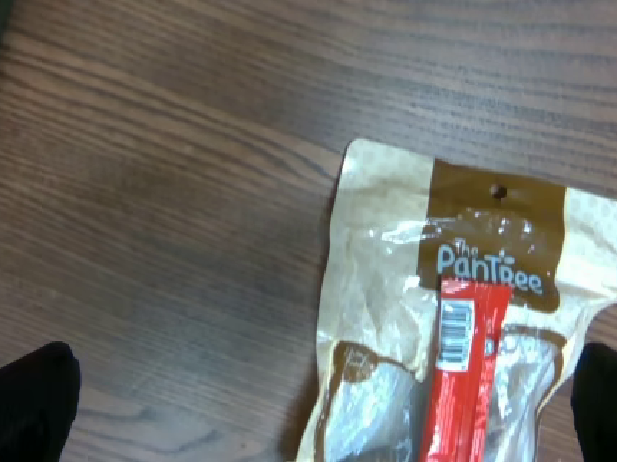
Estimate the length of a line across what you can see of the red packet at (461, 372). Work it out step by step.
Actual size ≈ 2.7 cm
Endpoints: (435, 369), (492, 376)
Size in the image = sqrt((492 - 435)^2 + (376 - 369)^2) = 57 px
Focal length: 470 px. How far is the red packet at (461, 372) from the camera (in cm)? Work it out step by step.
Distance = focal length * actual size / size in the image = 470 * 2.7 / 57 = 22.3 cm
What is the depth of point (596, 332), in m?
0.249
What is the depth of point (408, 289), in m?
0.219
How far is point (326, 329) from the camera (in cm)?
23.7
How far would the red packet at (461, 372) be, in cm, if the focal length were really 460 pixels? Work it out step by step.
Distance = focal length * actual size / size in the image = 460 * 2.7 / 57 = 21.8 cm
